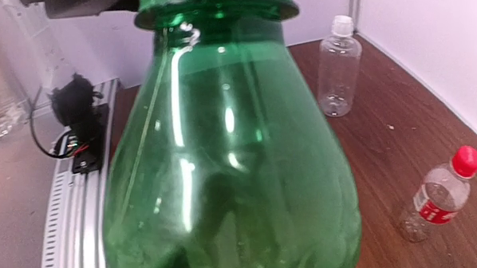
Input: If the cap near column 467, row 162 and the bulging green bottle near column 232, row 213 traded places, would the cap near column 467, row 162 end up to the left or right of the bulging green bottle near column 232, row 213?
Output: Left
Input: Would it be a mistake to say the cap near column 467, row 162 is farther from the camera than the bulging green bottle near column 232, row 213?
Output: No
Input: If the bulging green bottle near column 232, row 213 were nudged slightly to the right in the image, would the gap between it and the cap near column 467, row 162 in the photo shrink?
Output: Yes
